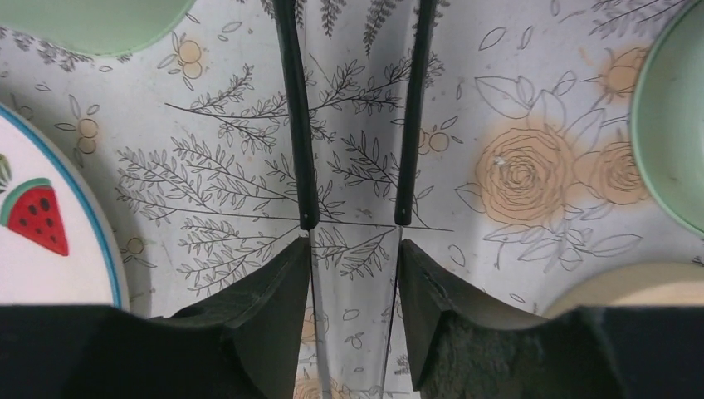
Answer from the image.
* **L/R offset from the jaws to the plate near [668, 97] (mm; count right as positive):** 121
* **TCP approach distance the plate near [668, 97] (mm):** 37
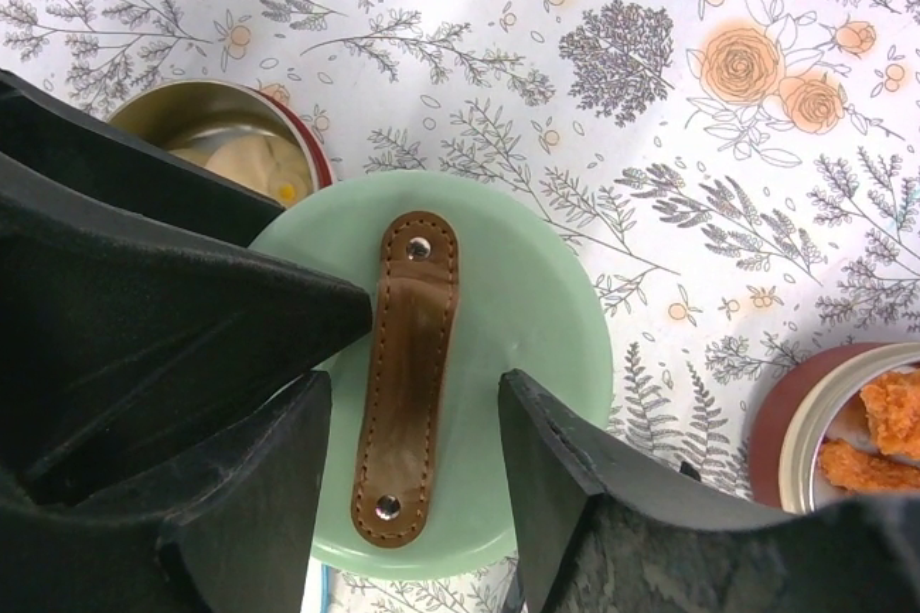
* **L/R offset from the jaws to the cream-lidded bowl near [813, 409] (mm; count right as positive):** 168
* **TCP approach distance the cream-lidded bowl near [813, 409] (mm):** 51
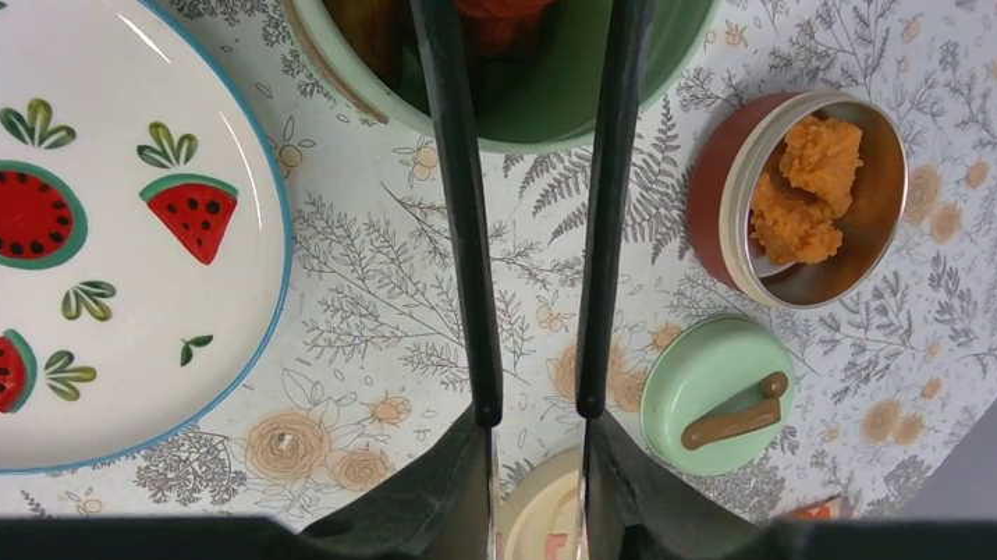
* **L/R offset from the jaws to the cream-lidded bowl near [795, 286] (mm; positive means right):** 148
* **TCP approach distance the cream-lidded bowl near [795, 286] (mm):** 167
